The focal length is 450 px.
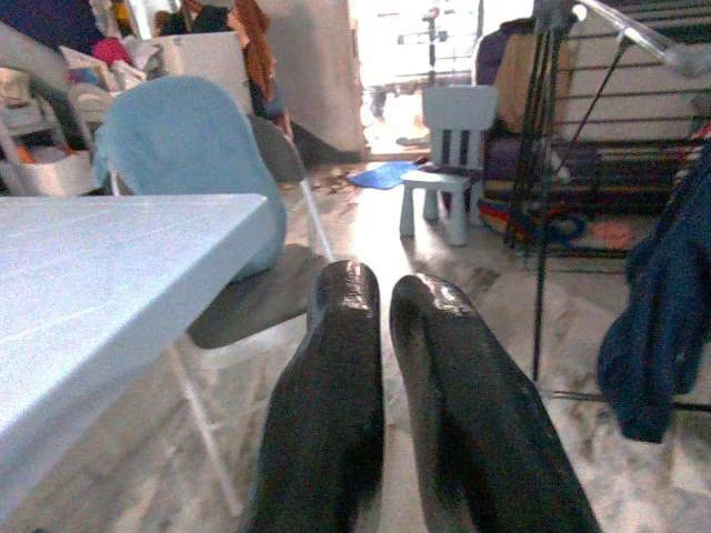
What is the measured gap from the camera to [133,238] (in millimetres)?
462

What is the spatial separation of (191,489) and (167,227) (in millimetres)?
740

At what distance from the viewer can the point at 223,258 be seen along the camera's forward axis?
0.426 metres

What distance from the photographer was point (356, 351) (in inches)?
2.57

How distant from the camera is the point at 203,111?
963 millimetres

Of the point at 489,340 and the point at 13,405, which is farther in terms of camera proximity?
the point at 13,405

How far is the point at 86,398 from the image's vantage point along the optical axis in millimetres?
276

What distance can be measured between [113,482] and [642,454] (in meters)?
1.166

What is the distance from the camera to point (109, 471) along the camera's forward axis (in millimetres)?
1031

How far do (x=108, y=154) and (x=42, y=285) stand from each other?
0.598 m

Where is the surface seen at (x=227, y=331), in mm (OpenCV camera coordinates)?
(-245, 124, 839)

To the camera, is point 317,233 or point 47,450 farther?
point 317,233

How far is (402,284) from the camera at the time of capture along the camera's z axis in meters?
0.102

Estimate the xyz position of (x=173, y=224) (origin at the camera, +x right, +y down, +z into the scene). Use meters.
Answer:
(-0.199, -0.043, 0.484)

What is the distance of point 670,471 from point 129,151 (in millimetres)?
1287

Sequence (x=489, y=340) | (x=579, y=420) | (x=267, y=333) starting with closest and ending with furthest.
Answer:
(x=489, y=340)
(x=267, y=333)
(x=579, y=420)

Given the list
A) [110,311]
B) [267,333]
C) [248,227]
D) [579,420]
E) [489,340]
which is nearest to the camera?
[489,340]

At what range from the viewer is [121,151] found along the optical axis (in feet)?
2.938

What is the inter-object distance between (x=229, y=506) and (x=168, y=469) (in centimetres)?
20.1

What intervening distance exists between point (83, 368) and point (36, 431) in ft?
0.143

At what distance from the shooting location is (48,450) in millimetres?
252

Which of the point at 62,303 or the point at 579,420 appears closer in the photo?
the point at 62,303

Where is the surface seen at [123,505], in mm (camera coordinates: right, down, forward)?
(-498, 512, 950)
